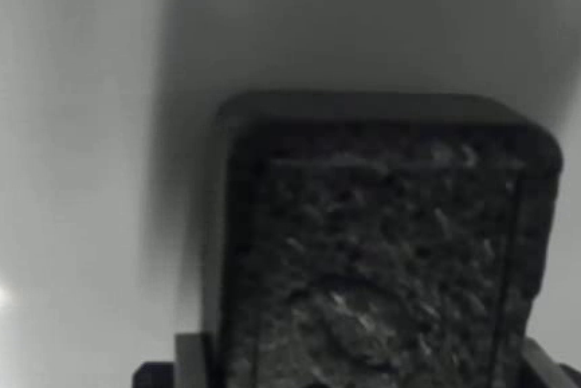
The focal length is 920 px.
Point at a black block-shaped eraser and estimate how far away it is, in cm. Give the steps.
Position in the image: (379, 236)
Edge pixels: (217, 315), (516, 366)
Size in pixels = √((516 - 217)² + (366 - 315)²) = 303 px
Real size ≈ 4.8 cm
Distance from the camera = focal length · real size / size in pixels = 920 · 4.8 / 303 = 14.6 cm
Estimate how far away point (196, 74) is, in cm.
16.3
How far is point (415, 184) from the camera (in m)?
0.14
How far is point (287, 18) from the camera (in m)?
0.16
